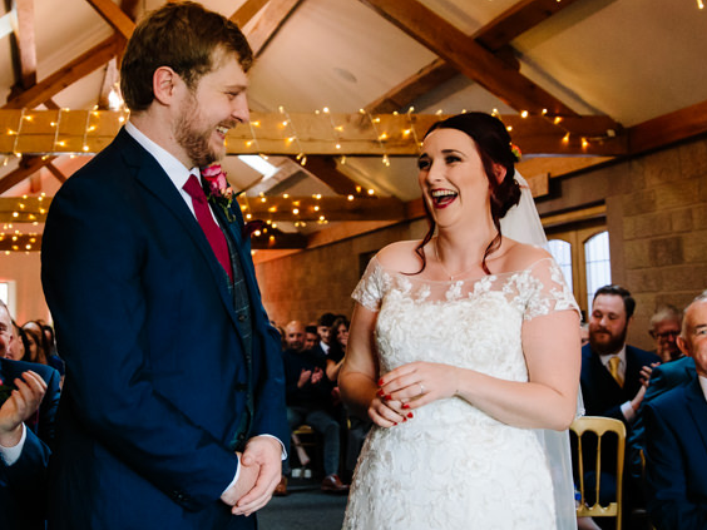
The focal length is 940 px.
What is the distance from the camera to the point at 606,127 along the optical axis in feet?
23.5

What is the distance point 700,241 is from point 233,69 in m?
5.54

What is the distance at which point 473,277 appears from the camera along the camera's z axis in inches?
83.2

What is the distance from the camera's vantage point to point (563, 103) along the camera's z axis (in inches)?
291

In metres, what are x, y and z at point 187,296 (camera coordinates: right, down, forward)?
(-0.27, 0.05, 1.54)

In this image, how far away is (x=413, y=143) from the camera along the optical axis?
23.6ft

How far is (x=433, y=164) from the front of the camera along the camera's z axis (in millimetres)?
2132

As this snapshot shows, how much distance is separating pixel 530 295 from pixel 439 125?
45 cm

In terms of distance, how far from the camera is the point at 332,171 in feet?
36.3

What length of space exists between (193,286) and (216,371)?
5.7 inches

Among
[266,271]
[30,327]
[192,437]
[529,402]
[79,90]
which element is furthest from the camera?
[266,271]

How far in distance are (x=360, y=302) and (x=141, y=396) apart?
2.92ft

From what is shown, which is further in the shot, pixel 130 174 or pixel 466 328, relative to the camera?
pixel 466 328

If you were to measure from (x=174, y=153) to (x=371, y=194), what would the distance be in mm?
9657

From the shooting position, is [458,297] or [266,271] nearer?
[458,297]

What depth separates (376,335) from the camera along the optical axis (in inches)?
85.3

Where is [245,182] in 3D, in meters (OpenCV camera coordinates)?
(-1.78, -1.36, 15.26)

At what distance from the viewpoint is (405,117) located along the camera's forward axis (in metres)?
7.31

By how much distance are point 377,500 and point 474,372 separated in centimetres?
35

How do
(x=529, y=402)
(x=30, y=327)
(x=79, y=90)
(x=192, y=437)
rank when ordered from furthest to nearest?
(x=79, y=90)
(x=30, y=327)
(x=529, y=402)
(x=192, y=437)

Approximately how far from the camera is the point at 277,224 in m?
15.2

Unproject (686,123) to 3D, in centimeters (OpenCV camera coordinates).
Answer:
(231, -99, 648)

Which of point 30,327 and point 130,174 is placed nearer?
point 130,174
